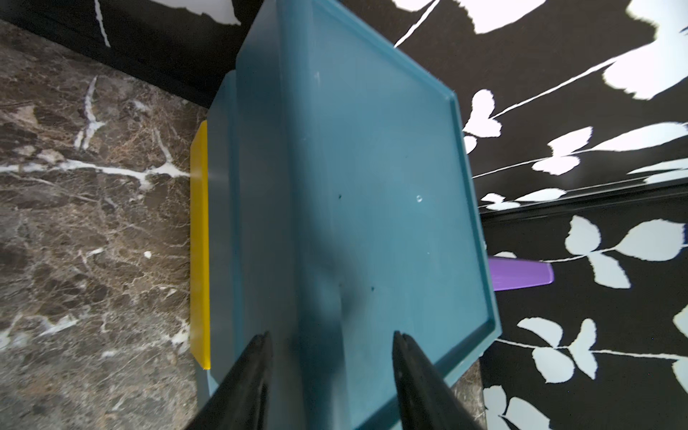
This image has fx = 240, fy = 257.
Q1. please estimate depth for the yellow strip @ x=199, y=242
Answer in cm. Round it.
A1. 22 cm.

Q2. please estimate depth for the surface at x=314, y=191
Answer in cm. Round it.
A2. 10 cm.

Q3. please estimate depth for the surface at x=502, y=303
Answer in cm. Round it.
A3. 70 cm.

Q4. please estimate depth for the surface at x=411, y=182
Answer in cm. Round it.
A4. 15 cm.

